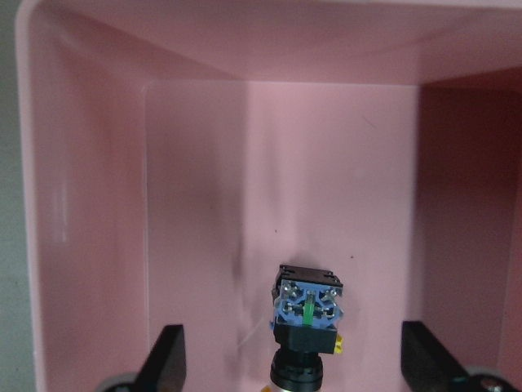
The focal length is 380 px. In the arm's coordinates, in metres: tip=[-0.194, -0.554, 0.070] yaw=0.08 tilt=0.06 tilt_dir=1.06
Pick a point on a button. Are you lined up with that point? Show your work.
Button: at (307, 322)
Spot straight below the gripper: (283, 305)
Error right in the picture ≈ 0.011 m
Error up in the picture ≈ -0.010 m
Picture right, in the arm's axes = (cos(yaw), sin(yaw)) = (cos(0.08), sin(0.08)) = (0.997, 0.080)
Picture up, in the arm's axes = (-sin(yaw), cos(yaw)) = (-0.080, 0.997)
Move = error right · picture right + error up · picture up = 0.011 · (0.997, 0.080) + (-0.010) · (-0.080, 0.997) = (0.012, -0.009) m
Goal = tip + move = (-0.194, -0.554) + (0.012, -0.009) = (-0.182, -0.563) m
Length of the move = √(0.012² + (-0.009)²) = 0.015 m
Lined up (within 0.02 m)? 0.015 < 0.02, so yes
